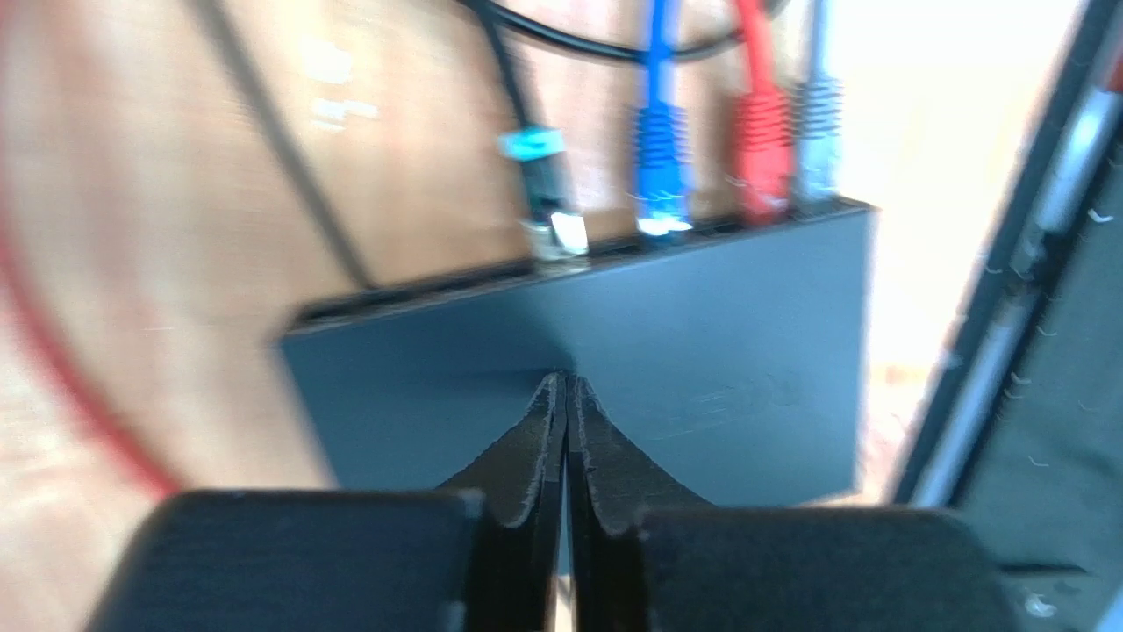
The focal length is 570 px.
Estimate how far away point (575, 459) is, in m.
0.091
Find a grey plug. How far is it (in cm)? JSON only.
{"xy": [818, 125], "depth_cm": 14.8}
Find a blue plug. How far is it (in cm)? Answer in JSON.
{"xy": [660, 172], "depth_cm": 14.4}
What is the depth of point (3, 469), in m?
0.162
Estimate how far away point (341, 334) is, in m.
0.141
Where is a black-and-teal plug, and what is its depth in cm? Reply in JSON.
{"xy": [545, 198], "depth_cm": 14.6}
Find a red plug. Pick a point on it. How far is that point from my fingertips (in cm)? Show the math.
Where the fingertips would meet: pixel (566, 394), depth ≈ 14.9 cm
Red plug: pixel (761, 148), depth ≈ 14.8 cm
Forward = object depth − fingertip depth = 14.8 − 14.9 = -0.1 cm
Right of the fingertips ≈ 5.1 cm
Down from the fingertips ≈ -6.4 cm
Distance = √(forward² + right² + down²) = √((-0.1)² + 5.1² + (-6.4)²) = 8.2 cm
